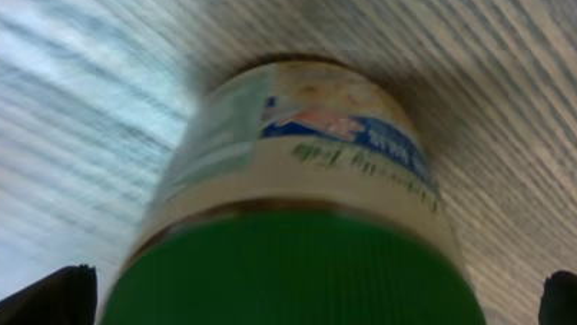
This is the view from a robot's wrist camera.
What's the distance to the point at (322, 148) from the camera position? In cm, please. Just the number.
=> 8.8
How far back from the lens is the point at (216, 120)? In cm, please. Just the number.
=> 10.7
20cm — is the point at (261, 17) closer than that to the camera? Yes or no?
=> yes
How distant is the point at (278, 33) from the point at (216, 120)? In cm, please. Just the number.
=> 2.8
